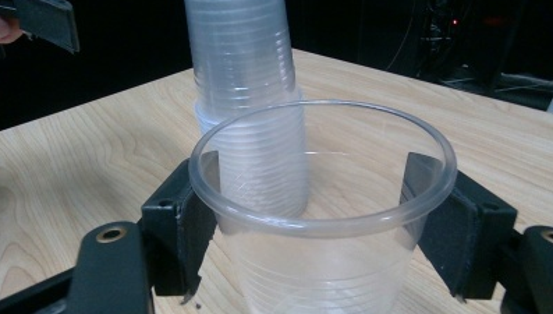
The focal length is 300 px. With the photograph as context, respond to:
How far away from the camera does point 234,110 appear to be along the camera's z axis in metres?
0.167

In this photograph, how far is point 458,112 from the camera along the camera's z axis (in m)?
0.338

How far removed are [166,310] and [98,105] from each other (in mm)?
366

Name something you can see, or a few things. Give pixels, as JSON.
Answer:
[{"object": "single clear cup", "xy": [321, 272]}]

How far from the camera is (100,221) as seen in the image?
0.246 m

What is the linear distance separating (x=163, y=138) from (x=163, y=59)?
0.671 metres

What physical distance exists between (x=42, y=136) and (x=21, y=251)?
20.5 cm

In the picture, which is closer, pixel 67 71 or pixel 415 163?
pixel 415 163

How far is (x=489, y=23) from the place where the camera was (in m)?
1.475

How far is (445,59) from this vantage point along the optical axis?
1668 mm

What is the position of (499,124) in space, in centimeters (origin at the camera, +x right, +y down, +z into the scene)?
(23.3, -3.3, 31.0)

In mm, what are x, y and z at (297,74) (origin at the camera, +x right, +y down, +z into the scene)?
(33, -128, 472)

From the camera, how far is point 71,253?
0.221 metres

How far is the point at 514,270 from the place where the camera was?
0.063 meters

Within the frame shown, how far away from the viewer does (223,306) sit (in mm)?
178

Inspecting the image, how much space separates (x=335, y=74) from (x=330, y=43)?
1071mm

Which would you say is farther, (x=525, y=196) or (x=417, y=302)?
(x=525, y=196)

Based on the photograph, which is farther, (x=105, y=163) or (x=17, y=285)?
(x=105, y=163)
